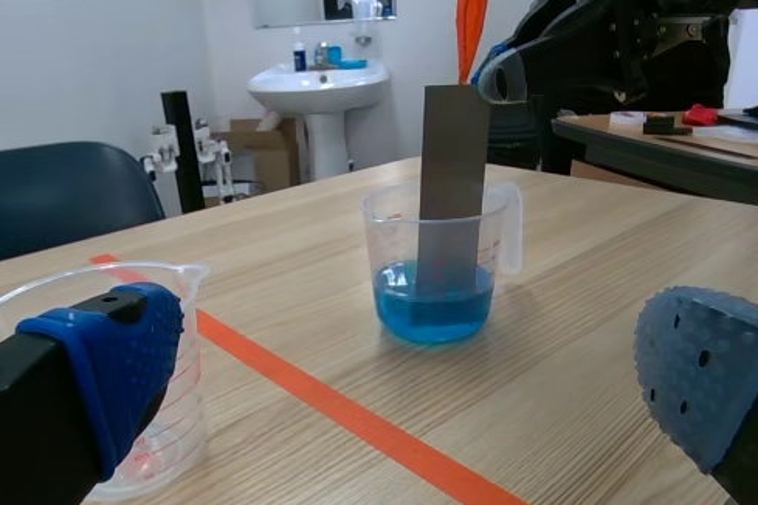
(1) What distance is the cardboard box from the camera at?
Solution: ~2.183 m
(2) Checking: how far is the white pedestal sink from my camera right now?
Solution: ~2.068 m
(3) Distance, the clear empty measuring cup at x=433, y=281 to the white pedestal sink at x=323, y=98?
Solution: ~1.859 m
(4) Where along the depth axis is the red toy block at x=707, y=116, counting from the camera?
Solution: ~1.167 m
